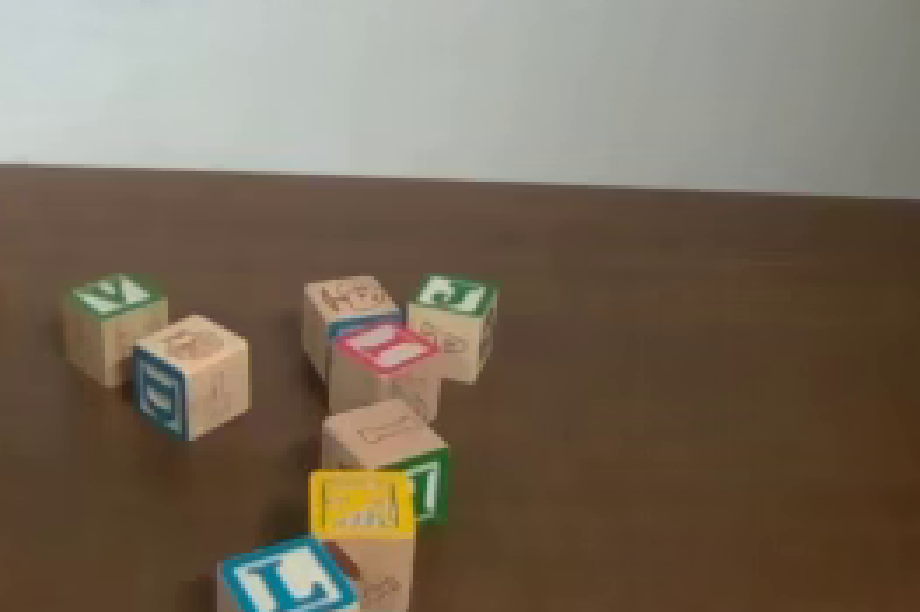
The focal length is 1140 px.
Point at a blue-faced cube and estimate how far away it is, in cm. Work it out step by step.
Pixel: (190, 361)
Opposite edges: (186, 320), (196, 435)
Span in the image = √((196 - 186)² + (435 - 320)²) = 115 px
Physical span ≈ 4.2 cm
Distance = focal length × physical span / span in the image = 1140 × 4.2 / 115 = 41.6 cm
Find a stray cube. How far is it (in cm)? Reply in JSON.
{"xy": [281, 589], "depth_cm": 30.3}
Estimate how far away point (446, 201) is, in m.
0.602
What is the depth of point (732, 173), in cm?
62.8
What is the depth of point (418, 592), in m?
0.348
